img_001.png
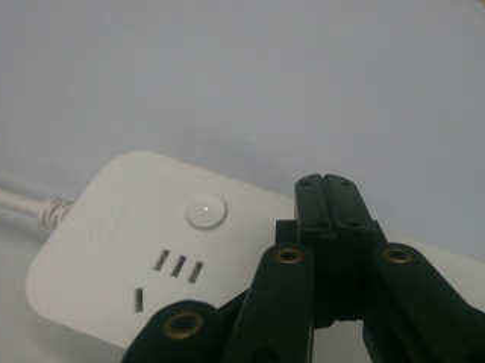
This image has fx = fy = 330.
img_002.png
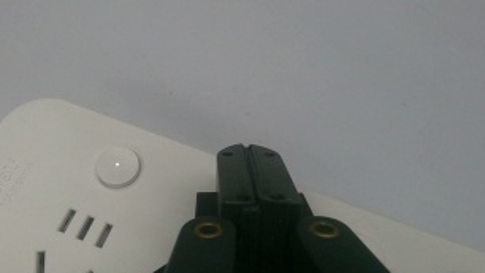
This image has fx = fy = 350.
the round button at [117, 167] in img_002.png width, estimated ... 1.4 centimetres.
